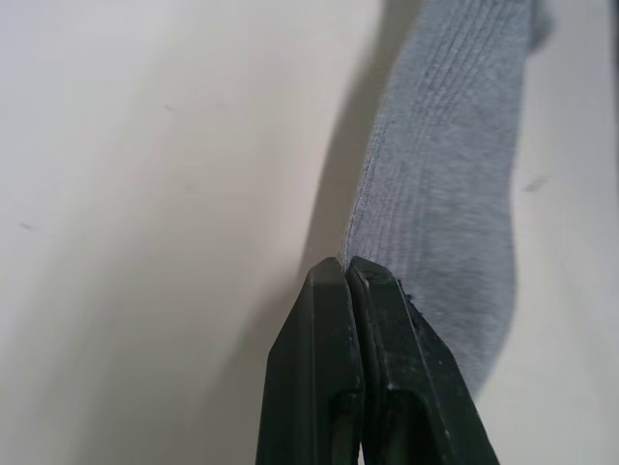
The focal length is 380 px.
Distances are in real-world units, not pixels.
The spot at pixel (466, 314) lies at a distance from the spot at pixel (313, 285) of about 5.6 cm.
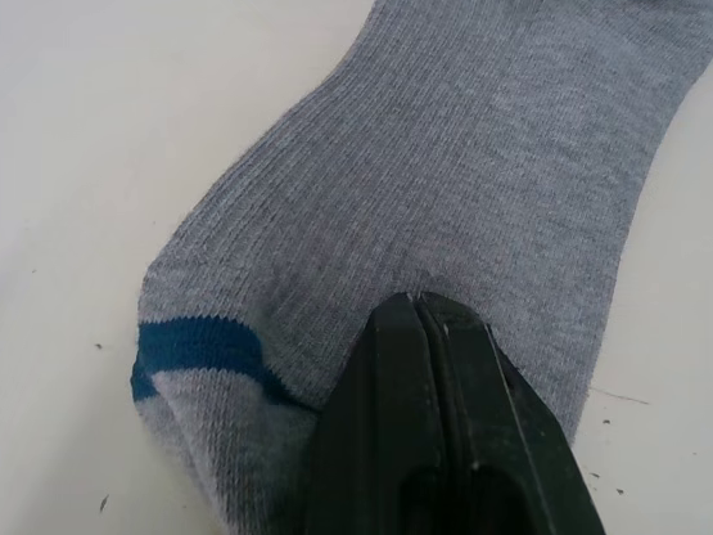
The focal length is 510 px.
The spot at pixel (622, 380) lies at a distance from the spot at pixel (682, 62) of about 8.5 cm.
